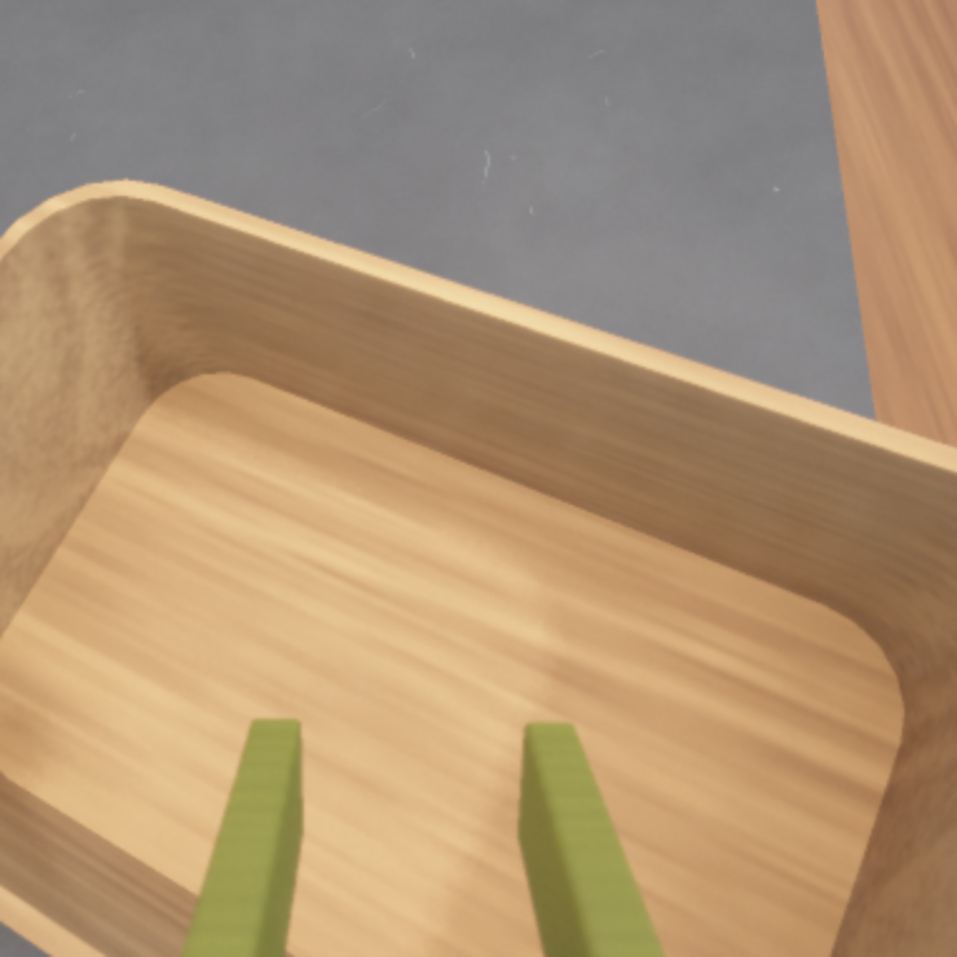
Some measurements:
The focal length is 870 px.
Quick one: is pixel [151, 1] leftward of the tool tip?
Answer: yes
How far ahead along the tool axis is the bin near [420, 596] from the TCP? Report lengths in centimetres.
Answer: 11.7 centimetres from the fingertips.
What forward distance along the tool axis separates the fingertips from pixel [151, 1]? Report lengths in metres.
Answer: It's 0.268 metres.
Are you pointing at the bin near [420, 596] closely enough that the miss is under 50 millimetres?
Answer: yes
